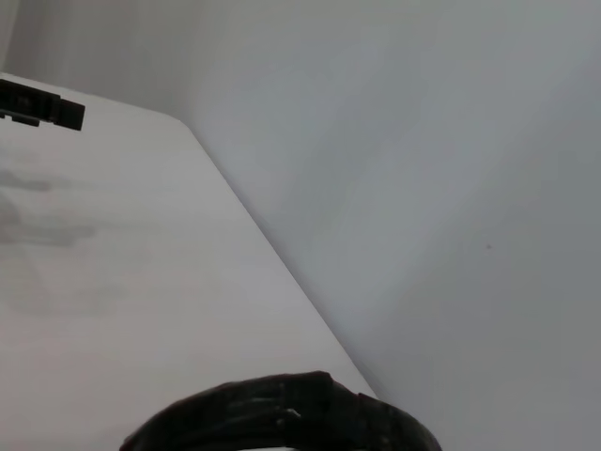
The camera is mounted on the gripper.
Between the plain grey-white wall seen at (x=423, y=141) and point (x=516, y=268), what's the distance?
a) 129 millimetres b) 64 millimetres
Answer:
a) 129 millimetres
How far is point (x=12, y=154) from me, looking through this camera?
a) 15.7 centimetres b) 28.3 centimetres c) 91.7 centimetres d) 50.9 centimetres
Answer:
d) 50.9 centimetres
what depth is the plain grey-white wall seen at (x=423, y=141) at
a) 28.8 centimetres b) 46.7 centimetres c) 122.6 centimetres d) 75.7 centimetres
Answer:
b) 46.7 centimetres
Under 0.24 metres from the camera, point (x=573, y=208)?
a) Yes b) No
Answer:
b) No
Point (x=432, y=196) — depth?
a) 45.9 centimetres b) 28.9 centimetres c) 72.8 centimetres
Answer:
a) 45.9 centimetres
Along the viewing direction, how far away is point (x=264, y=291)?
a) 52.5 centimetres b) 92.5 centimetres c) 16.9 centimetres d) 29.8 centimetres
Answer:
a) 52.5 centimetres
